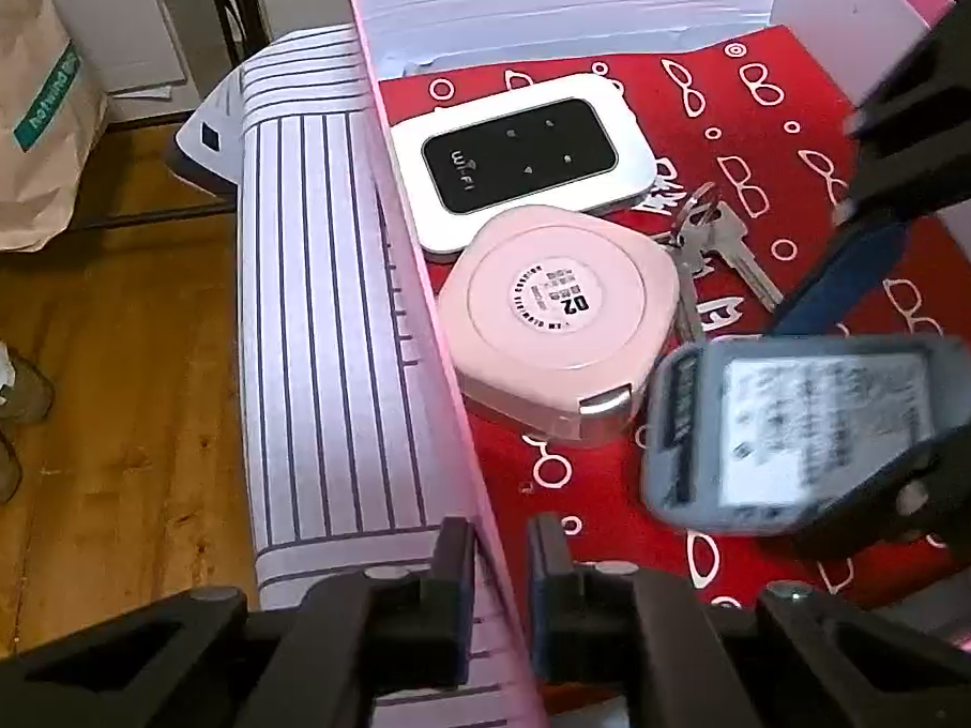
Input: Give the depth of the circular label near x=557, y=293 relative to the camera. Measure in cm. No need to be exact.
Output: 25
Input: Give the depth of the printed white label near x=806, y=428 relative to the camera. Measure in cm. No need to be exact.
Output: 21
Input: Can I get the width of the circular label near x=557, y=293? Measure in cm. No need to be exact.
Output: 3
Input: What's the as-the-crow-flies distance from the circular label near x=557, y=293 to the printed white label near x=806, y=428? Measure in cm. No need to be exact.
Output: 9
